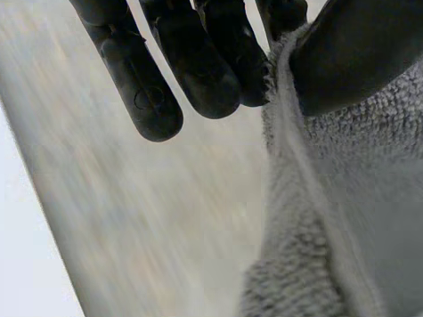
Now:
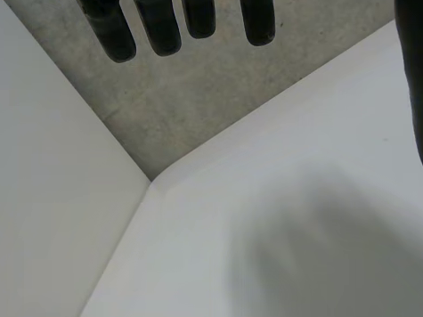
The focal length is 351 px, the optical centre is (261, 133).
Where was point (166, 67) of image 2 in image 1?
[198, 288]
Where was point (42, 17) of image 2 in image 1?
[69, 210]
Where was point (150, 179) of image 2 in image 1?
out of view
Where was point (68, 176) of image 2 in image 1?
out of view
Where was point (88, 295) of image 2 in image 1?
out of view
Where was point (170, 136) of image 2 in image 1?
out of view
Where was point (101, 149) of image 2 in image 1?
out of view
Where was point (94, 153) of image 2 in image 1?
out of view
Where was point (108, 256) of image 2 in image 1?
out of view
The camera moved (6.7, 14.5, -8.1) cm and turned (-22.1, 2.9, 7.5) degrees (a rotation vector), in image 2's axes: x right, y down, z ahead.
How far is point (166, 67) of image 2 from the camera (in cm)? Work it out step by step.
Same point in image 1: (198, 288)
Lens distortion: small
Corrected for the turn = (198, 288) rotated by (22.1, -2.9, -7.5) degrees = (197, 152)
Parallax in y = 152 - 67 = 85 px
Pixels from centre = 152 - 133 = 19 px
Depth = (focal length * move down - pixels from centre * move ahead) / parallax = (351 * 14.5 - 19 * (-8.1)) / 85 = (5089.5 - (-153.9)) / 85 = 5243.4 / 85 = 61.7 cm
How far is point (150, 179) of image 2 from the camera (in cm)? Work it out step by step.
Same point in image 1: out of view, so can't triangulate
Depth ≈ 65.5 cm
